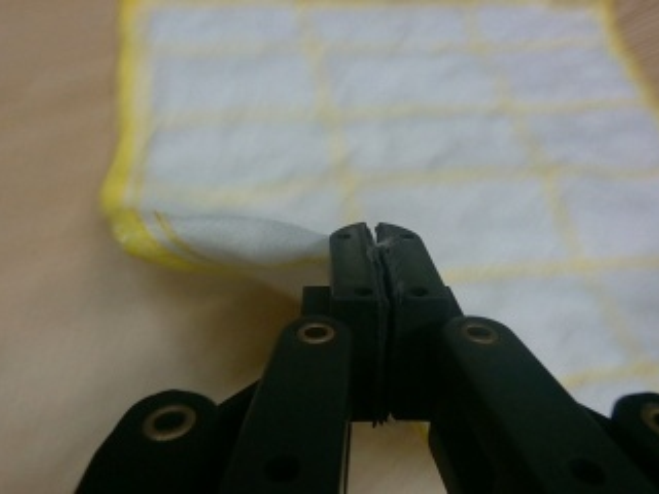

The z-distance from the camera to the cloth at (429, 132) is twenty-one centimetres.
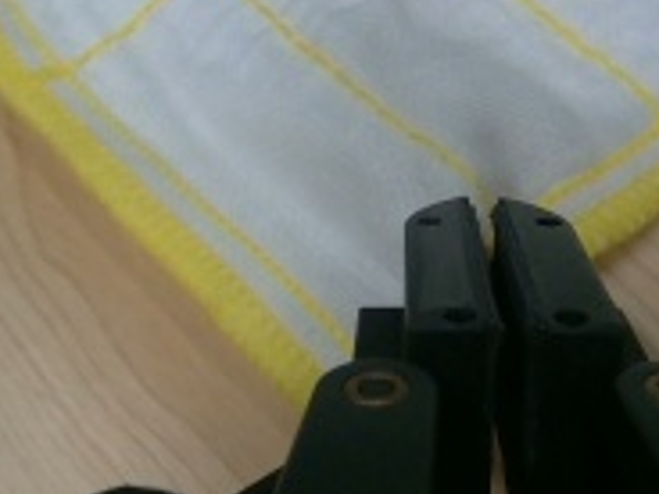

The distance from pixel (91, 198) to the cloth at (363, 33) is six centimetres.
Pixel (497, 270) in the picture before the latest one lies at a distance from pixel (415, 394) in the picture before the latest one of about eleven centimetres.
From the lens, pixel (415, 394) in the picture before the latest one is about eight centimetres away.
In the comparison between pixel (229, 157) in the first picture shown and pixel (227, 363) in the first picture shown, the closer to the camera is pixel (227, 363) in the first picture shown.
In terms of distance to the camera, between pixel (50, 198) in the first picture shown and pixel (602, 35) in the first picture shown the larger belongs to pixel (602, 35) in the first picture shown.
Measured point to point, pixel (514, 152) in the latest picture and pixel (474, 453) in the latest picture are six centimetres apart.
